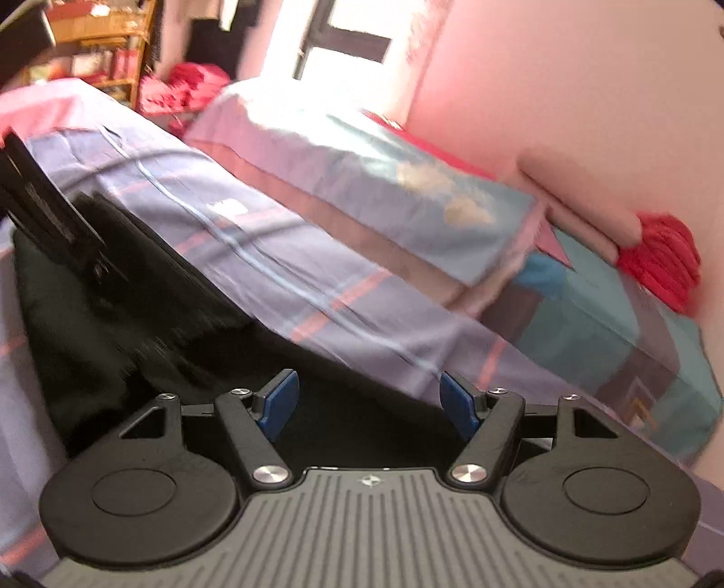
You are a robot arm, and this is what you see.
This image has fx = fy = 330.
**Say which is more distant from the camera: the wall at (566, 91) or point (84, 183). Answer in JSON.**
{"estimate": "wall at (566, 91)"}

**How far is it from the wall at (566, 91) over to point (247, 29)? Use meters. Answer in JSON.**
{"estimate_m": 1.786}

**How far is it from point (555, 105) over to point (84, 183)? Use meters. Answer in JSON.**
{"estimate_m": 1.332}

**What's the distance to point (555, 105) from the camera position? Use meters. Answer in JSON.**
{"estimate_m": 0.932}

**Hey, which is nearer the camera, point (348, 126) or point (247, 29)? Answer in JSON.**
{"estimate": "point (348, 126)"}

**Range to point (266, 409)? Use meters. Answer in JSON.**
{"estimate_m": 0.095}

